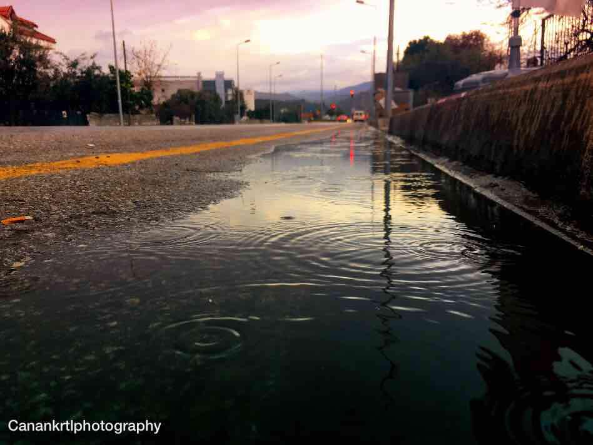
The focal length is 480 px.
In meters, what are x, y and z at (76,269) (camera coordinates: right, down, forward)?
(-1.18, 0.25, 2.58)

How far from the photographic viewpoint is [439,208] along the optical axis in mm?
4531

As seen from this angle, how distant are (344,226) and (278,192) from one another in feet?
6.45

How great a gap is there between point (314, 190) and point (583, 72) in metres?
2.87

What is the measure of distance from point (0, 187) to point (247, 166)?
4319mm

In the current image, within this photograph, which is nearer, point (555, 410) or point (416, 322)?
point (555, 410)

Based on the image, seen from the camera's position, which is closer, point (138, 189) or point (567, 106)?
point (567, 106)

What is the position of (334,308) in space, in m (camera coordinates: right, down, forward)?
(0.16, 0.37, 2.05)

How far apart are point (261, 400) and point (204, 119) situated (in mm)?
59527

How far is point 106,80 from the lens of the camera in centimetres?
4588

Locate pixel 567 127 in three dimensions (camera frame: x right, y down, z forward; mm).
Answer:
(2234, -780, 3996)

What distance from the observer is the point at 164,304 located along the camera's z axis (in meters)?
2.09

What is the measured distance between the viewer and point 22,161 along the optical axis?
24.4 ft

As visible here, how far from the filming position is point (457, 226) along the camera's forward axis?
147 inches

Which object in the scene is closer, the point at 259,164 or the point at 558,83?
the point at 558,83

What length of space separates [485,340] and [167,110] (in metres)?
55.2

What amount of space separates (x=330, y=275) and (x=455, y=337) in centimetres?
85

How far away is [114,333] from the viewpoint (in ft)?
5.93

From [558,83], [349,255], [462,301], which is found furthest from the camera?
[558,83]

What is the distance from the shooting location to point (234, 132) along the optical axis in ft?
75.8

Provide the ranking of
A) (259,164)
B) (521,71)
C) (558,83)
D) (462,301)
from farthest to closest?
(521,71), (259,164), (558,83), (462,301)

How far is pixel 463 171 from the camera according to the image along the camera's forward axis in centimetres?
711

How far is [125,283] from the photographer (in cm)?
236
